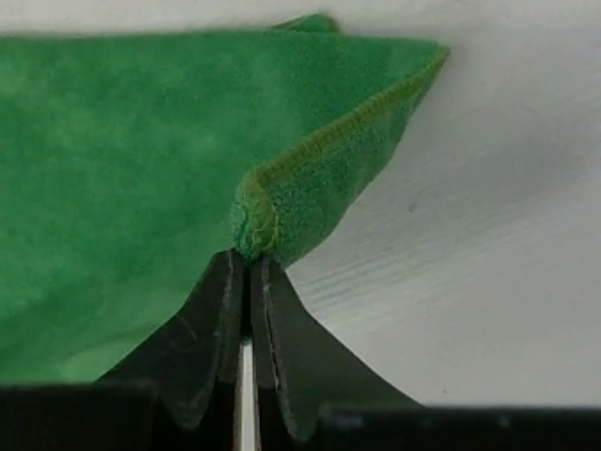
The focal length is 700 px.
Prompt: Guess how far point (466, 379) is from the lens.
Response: approximately 12.9in

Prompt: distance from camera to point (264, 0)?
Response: approximately 11.8in

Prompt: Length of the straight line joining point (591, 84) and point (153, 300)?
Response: approximately 8.7in

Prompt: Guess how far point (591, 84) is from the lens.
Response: approximately 10.7in

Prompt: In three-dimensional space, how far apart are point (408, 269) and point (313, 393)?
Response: approximately 9.7in

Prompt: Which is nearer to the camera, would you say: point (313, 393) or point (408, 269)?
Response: point (313, 393)

